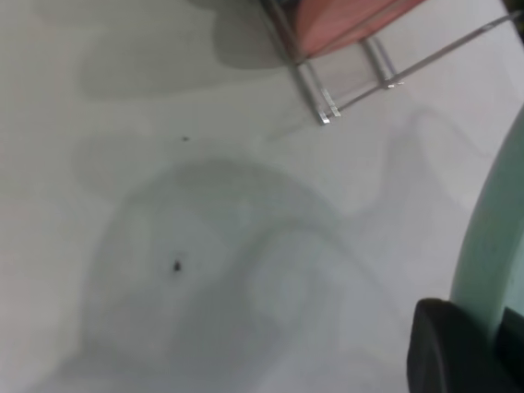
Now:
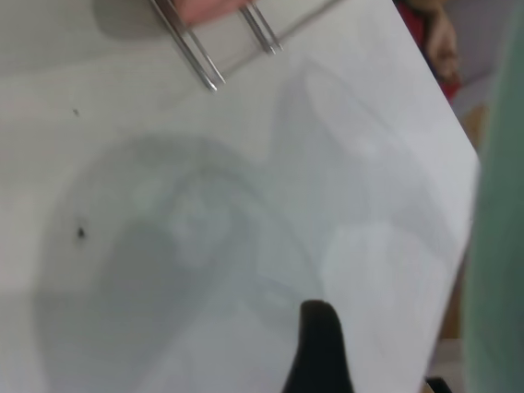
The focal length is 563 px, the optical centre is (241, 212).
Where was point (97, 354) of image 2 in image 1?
out of view
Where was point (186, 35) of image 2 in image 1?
[303, 67]
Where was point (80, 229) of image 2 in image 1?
[176, 262]
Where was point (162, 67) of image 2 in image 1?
[275, 99]
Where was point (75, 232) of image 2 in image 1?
[171, 266]
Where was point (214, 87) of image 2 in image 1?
[327, 120]
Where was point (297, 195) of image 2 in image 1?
[404, 243]
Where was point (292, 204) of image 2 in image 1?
[398, 252]
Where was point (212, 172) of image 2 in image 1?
[315, 211]
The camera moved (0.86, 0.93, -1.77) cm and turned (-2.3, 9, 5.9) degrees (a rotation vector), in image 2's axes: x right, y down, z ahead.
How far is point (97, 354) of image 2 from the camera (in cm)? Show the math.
Same point in image 1: out of view, so can't triangulate
Depth ≈ 25.9 cm
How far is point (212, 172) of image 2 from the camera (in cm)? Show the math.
Same point in image 1: (315, 211)
Lens distortion: small
Corrected for the turn = (315, 211) rotated by (2.3, -9, -5.9) degrees = (225, 185)
Disparity in x = 225 - 212 = 13 px
Pixels from centre = 225 - 241 = -16 px
Depth = (focal length * move right - pixels from centre * move ahead) / disparity = (563 * 0.86 - (-16) * (-1.77)) / 13 = (484.18 - 28.32) / 13 = 455.86 / 13 = 35.1 cm
